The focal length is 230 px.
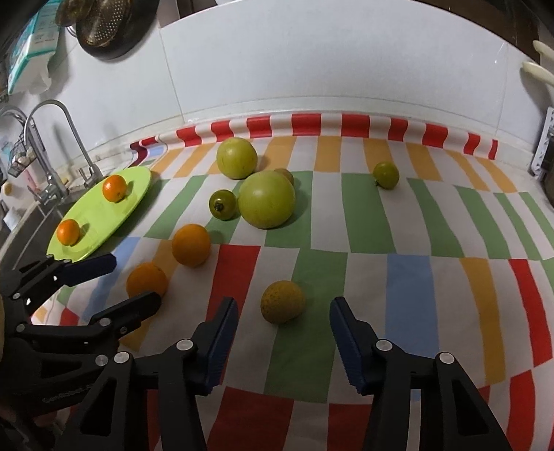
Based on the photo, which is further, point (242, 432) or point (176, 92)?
point (176, 92)

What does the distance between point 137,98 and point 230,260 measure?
0.411 meters

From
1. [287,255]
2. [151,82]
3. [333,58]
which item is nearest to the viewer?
[287,255]

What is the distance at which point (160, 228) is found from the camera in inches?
8.77

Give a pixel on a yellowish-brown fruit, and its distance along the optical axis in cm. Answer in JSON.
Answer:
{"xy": [282, 302], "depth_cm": 12.4}

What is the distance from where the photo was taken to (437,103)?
0.255 meters

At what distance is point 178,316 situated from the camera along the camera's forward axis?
14.7 centimetres

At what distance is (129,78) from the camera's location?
11.98 inches

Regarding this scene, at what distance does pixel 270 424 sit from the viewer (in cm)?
8.8

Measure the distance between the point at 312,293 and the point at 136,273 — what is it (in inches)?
5.29

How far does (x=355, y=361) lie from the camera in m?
0.067

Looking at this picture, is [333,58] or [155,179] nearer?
[333,58]

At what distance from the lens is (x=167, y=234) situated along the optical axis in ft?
0.701

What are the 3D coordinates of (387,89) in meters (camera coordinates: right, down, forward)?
(0.166, -0.212, 0.269)

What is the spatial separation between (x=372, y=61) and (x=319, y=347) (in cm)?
35.8

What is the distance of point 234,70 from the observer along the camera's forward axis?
0.294 meters

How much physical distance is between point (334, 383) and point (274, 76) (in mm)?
376

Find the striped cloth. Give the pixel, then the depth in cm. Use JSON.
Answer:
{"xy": [408, 282], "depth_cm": 14.0}

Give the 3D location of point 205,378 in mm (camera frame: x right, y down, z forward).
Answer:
(-24, 50, 60)
